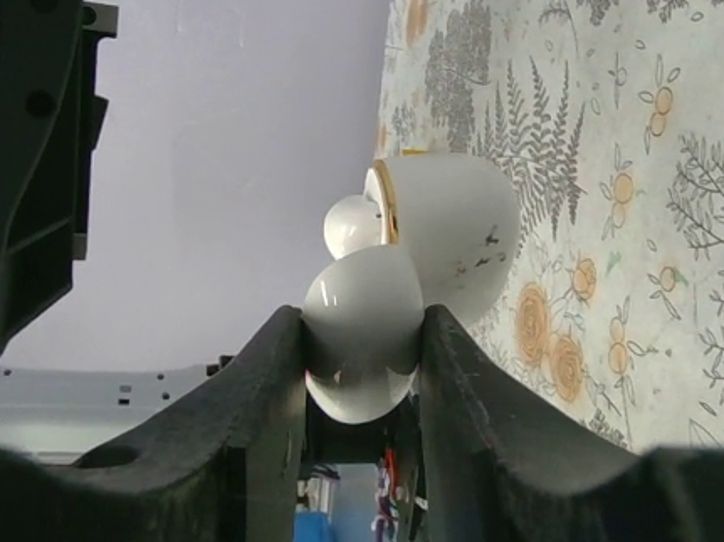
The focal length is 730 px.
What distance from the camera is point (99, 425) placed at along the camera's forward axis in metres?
0.518

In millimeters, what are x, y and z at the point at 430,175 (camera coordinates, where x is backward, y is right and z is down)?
(-140, 13, -19)

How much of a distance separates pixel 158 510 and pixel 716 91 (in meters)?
0.211

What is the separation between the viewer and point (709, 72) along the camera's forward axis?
211 millimetres

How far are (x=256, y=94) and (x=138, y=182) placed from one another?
16.3cm

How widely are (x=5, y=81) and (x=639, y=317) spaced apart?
213mm

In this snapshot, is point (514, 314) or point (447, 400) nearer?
point (447, 400)

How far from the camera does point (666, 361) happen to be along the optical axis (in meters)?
0.232

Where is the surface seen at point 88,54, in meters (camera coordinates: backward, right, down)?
(-0.238, -0.091, -0.072)

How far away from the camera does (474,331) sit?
1.385ft

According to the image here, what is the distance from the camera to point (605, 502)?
4.0 cm

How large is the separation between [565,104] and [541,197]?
1.75 inches

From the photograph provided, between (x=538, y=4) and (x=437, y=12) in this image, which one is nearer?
(x=538, y=4)

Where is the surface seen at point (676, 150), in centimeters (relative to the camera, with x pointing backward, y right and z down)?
(-22.9, 10.0, -3.9)

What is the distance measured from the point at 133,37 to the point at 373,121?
0.881 feet

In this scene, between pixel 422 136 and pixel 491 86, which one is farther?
pixel 422 136

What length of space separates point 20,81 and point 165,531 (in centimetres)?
19.0

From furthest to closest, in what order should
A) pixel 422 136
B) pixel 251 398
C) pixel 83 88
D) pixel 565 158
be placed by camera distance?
1. pixel 422 136
2. pixel 565 158
3. pixel 83 88
4. pixel 251 398

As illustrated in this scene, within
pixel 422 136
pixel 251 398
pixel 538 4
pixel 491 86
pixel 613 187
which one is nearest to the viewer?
pixel 251 398

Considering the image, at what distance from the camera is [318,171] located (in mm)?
822

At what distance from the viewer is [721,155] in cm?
20.6

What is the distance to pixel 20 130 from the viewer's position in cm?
20.0

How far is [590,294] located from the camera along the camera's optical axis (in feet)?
0.931
